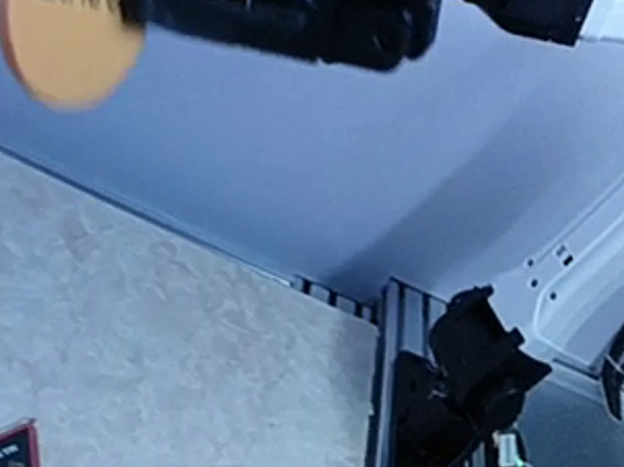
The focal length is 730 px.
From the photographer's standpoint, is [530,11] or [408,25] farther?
[530,11]

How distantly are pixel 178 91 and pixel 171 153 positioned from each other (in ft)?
0.23

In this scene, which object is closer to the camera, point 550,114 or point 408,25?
point 408,25

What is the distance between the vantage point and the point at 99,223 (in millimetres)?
648

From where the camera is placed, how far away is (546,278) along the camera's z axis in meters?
0.48

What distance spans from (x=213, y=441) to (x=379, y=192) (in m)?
0.32

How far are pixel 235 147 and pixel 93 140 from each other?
15.4 cm

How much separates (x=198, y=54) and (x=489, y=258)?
0.36m

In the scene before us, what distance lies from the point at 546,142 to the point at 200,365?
1.266ft

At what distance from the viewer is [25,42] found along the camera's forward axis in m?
0.13

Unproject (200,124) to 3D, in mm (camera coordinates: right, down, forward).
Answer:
(-110, -108, 713)

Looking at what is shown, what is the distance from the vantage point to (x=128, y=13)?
15.1 cm

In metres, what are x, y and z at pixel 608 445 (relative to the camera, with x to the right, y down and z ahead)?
(0.317, 0.226, 0.712)

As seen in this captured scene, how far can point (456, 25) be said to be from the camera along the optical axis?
24.85 inches

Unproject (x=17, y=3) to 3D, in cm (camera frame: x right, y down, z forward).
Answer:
(-5.4, -4.2, 12.2)

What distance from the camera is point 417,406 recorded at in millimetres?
588

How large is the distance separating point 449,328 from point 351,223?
0.23 m

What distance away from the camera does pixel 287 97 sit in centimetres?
68.7

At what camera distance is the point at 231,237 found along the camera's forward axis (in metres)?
0.78

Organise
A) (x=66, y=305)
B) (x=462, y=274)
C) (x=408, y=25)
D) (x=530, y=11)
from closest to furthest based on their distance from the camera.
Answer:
(x=408, y=25) → (x=530, y=11) → (x=66, y=305) → (x=462, y=274)

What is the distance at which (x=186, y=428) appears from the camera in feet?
1.69

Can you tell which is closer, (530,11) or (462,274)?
(530,11)

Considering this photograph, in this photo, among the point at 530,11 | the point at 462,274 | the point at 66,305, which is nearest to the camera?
the point at 530,11
